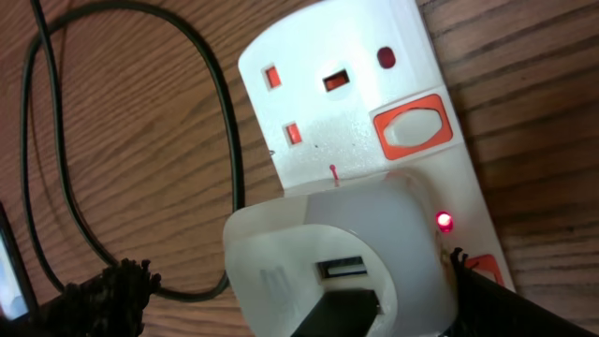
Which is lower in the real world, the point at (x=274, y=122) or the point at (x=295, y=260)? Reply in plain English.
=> The point at (x=274, y=122) is lower.
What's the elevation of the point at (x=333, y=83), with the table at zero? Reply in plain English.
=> It's 2.5 centimetres up.
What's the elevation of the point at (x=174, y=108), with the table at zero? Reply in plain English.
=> Its height is 0.0 centimetres.
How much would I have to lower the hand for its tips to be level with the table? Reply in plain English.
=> The tips are 5.0 centimetres up.
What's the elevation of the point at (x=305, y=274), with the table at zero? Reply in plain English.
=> It's 5.9 centimetres up.
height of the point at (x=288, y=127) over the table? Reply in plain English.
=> Its height is 2.5 centimetres.
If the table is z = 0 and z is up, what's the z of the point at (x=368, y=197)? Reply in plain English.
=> It's 5.3 centimetres up.
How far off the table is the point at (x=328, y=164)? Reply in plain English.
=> It's 2.7 centimetres up.
